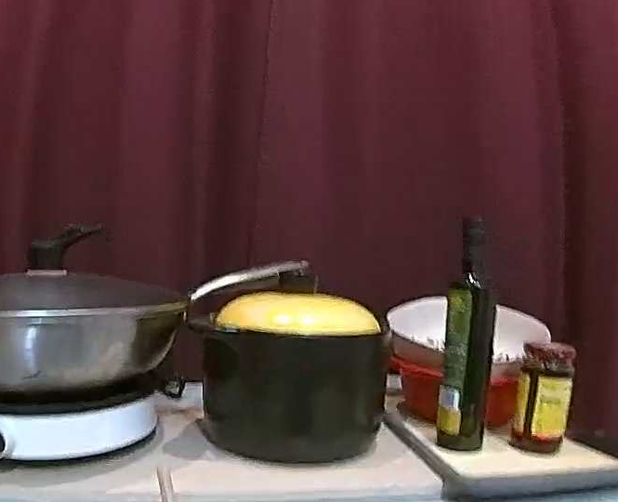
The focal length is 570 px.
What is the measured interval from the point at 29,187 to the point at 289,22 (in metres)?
0.523

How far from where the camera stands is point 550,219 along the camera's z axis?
1021mm

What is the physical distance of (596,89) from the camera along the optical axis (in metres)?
0.944

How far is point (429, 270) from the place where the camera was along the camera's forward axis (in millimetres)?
1017

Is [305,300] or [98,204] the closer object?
[305,300]

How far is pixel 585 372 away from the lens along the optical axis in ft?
3.074

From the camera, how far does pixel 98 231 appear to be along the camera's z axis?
72.1cm

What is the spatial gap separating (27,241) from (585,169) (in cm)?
100.1

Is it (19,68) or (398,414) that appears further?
(19,68)

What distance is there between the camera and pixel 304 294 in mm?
643

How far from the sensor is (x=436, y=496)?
0.541 metres

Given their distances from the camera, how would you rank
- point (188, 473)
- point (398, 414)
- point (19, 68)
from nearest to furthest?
point (188, 473) < point (398, 414) < point (19, 68)

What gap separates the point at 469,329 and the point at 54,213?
697mm

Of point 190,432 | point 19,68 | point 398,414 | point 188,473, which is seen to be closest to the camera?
point 188,473

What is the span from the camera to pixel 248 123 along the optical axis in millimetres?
960

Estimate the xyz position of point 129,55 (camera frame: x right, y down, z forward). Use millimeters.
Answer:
(-294, -342, 899)

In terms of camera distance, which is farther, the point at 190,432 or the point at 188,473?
the point at 190,432

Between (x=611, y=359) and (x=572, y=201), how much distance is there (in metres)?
0.307

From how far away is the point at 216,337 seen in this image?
1.978 ft

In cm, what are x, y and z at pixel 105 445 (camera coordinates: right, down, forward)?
(-20.5, 18.8, 52.3)

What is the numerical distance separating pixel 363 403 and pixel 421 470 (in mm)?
98

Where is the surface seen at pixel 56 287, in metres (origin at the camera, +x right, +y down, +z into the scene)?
(-0.257, 0.029, 0.546)

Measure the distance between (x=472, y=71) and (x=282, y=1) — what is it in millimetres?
358
